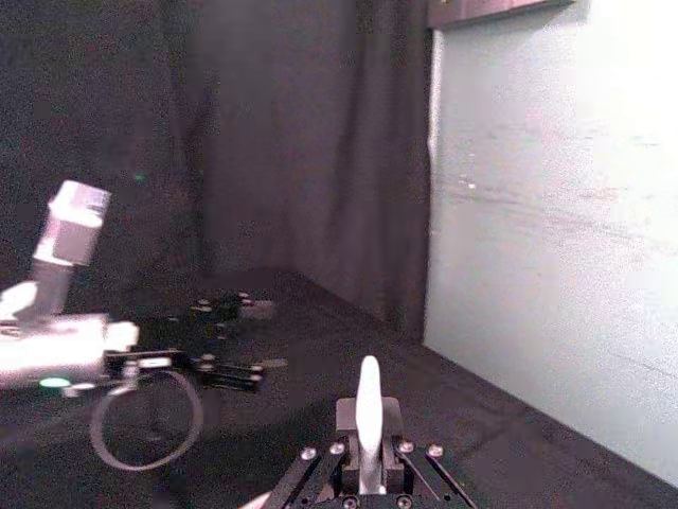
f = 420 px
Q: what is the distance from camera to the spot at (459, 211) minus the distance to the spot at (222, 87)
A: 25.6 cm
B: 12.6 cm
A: B: 12.6 cm
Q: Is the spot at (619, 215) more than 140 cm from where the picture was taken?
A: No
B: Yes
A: A: No
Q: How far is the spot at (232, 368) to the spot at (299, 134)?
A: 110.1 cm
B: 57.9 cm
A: B: 57.9 cm
